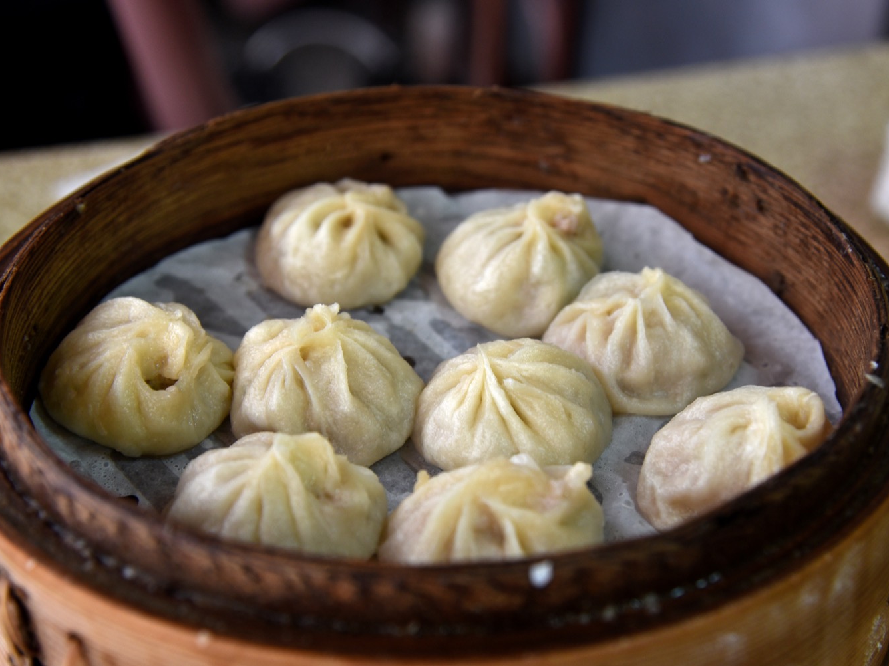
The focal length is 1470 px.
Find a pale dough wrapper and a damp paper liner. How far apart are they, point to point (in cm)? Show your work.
Pale dough wrapper: pixel (495, 512), depth ~ 30.2 cm
Damp paper liner: pixel (452, 334), depth ~ 39.1 cm
Offset in the image plane ~ 4.0 cm
Depth offset = 39.1 - 30.2 = 8.9 cm
Straight-line distance = sqrt(offset in the image plane**2 + depth offset**2) = sqrt(4.0**2 + 8.9**2) = 9.8 cm
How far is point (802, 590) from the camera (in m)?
0.274
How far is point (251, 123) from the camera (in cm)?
39.1
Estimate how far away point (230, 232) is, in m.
0.413
